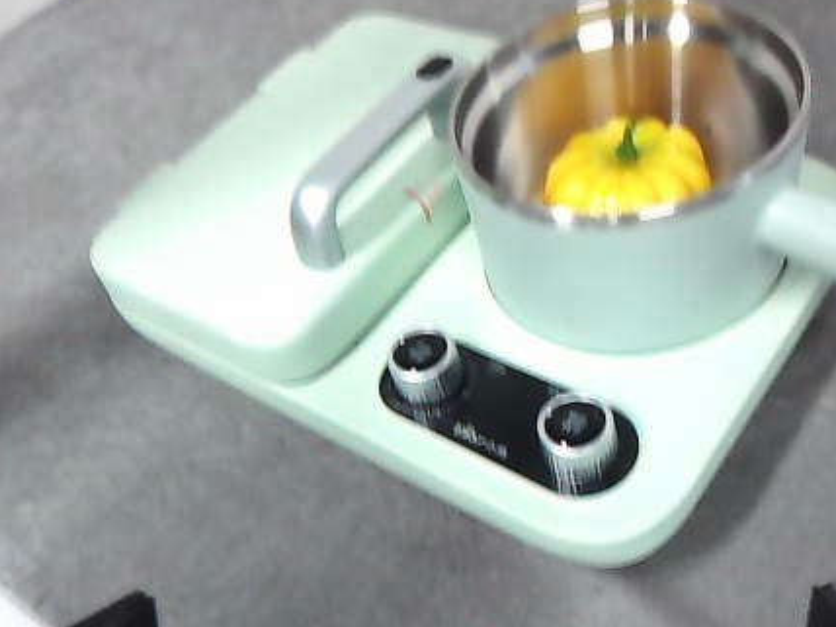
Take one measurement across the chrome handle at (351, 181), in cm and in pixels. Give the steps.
Physical span ≈ 13.1 cm
Endpoints: (297, 250), (450, 58)
Span in the image = √((450 − 297)² + (250 − 58)²) = 246 px
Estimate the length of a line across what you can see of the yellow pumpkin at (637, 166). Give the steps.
Physical span ≈ 7.3 cm
Endpoints: (551, 166), (706, 166)
Span in the image = 706 − 551 = 155 px
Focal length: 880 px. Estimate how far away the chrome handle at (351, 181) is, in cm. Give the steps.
Distance from the camera = focal length × physical span / span in the image = 880 × 13.1 / 246 = 46.9 cm
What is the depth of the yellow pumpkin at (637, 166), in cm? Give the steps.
Distance from the camera = focal length × physical span / span in the image = 880 × 7.3 / 155 = 41.4 cm
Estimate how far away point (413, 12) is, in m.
0.746
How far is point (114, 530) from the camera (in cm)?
47.8
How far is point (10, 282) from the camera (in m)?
0.623
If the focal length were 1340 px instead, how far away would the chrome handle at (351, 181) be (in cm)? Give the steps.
Distance from the camera = focal length × physical span / span in the image = 1340 × 13.1 / 246 = 71.4 cm
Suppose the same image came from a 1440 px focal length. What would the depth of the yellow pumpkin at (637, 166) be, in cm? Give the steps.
Distance from the camera = focal length × physical span / span in the image = 1440 × 7.3 / 155 = 67.8 cm
